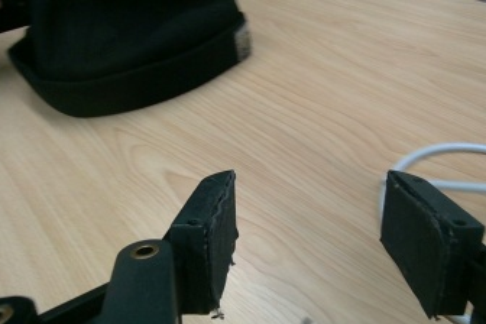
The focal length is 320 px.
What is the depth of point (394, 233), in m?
0.096
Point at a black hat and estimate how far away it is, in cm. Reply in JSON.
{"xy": [110, 55], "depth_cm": 25.2}
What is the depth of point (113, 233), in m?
0.182
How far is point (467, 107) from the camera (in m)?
0.259
